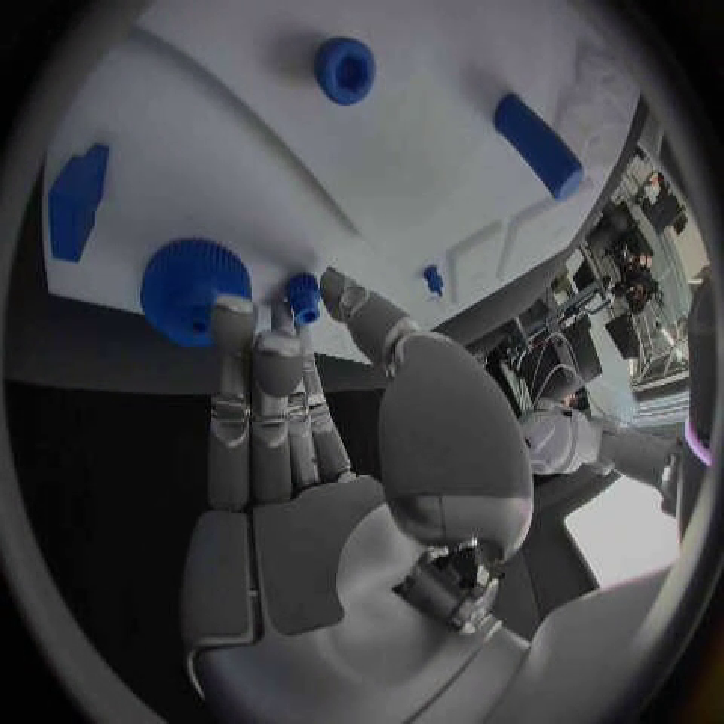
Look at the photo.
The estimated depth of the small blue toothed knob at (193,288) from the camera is 0.069 m.
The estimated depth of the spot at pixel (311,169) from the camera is 0.058 m.
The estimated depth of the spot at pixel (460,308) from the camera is 0.276 m.
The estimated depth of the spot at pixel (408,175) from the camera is 0.075 m.
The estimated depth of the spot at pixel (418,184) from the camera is 0.081 m.
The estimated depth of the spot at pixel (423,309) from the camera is 0.232 m.
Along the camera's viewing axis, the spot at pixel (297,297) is 0.113 m out.
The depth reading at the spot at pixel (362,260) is 0.125 m.
